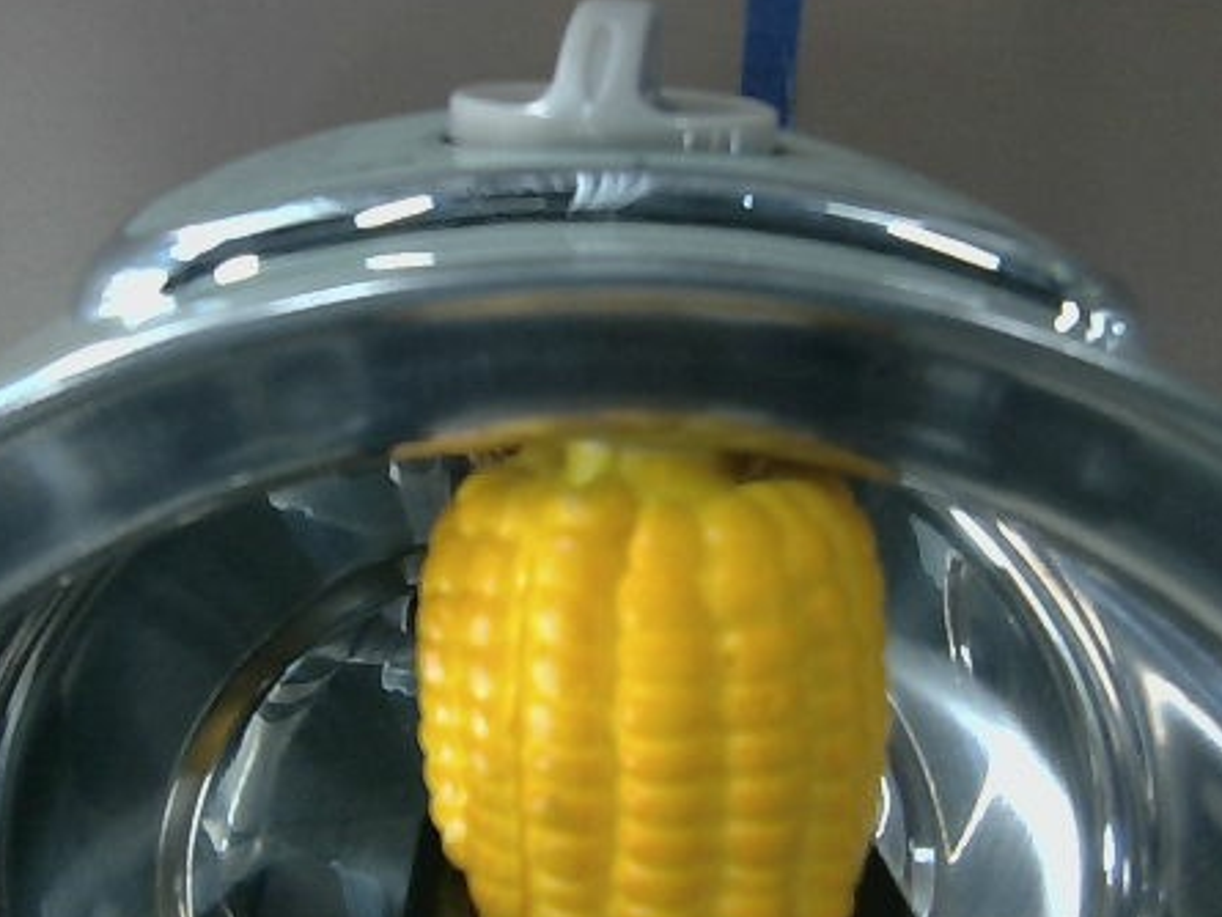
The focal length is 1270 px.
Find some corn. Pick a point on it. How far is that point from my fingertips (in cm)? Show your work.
Where the fingertips would meet: at (638, 886), depth ≈ 16.0 cm
Corn: at (652, 632), depth ≈ 12.0 cm
Forward = object depth − fingertip depth = 12.0 − 16.0 = -4.0 cm
Right of the fingertips ≈ -0.2 cm
Down from the fingertips ≈ -3.9 cm
Distance = √(forward² + right² + down²) = √((-4.0)² + (-0.2)² + (-3.9)²) = 5.6 cm
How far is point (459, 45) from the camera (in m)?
0.232
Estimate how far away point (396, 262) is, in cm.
12.1
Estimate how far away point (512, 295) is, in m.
0.116
